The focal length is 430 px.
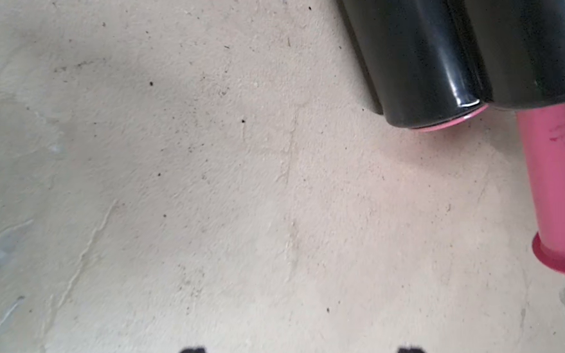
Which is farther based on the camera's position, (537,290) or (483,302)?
(537,290)

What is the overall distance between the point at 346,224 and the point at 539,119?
0.10 meters

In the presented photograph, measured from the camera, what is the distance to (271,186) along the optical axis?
0.657 feet

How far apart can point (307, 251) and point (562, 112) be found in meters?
0.12

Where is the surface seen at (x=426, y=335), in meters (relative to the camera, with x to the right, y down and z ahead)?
(0.084, 0.085, 0.257)

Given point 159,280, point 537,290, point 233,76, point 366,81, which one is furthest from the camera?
point 537,290

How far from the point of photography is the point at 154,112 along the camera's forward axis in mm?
171

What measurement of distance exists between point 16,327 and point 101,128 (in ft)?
0.21

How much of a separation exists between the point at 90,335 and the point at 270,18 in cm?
14.4

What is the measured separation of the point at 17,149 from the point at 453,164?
244 mm

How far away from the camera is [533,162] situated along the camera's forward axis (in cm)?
19.2

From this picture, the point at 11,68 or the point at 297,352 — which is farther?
the point at 297,352

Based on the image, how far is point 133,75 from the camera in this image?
0.17 metres

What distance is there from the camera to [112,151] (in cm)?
16.1

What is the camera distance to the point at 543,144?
0.18 m

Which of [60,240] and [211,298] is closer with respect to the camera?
[60,240]

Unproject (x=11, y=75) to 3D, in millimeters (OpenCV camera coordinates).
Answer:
(-88, -32, 144)

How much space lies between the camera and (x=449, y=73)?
0.20 meters

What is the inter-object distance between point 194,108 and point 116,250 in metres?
0.06

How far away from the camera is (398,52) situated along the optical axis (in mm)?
204

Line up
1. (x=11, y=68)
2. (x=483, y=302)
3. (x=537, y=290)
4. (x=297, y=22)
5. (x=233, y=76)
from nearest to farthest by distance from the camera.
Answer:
1. (x=11, y=68)
2. (x=233, y=76)
3. (x=297, y=22)
4. (x=483, y=302)
5. (x=537, y=290)

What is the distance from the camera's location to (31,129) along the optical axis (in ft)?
0.48

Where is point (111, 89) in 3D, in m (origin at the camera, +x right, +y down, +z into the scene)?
(-0.063, -0.031, 0.162)
